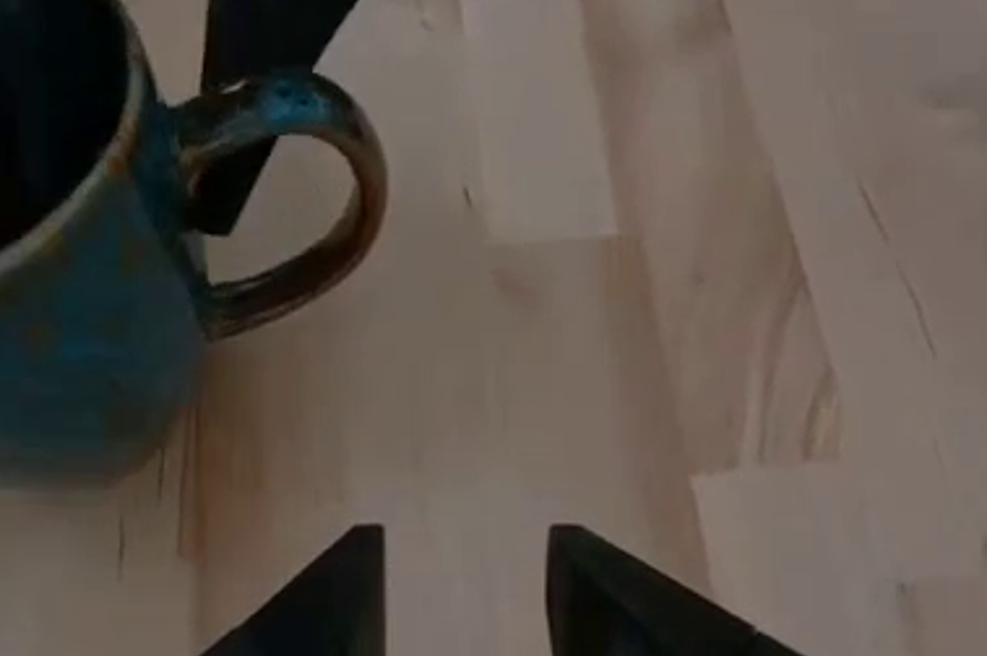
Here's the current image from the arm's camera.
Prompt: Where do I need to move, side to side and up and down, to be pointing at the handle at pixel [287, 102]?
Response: The offset is 33mm left and 58mm up.

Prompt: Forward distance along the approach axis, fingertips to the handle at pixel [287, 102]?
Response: Estimated 84mm.

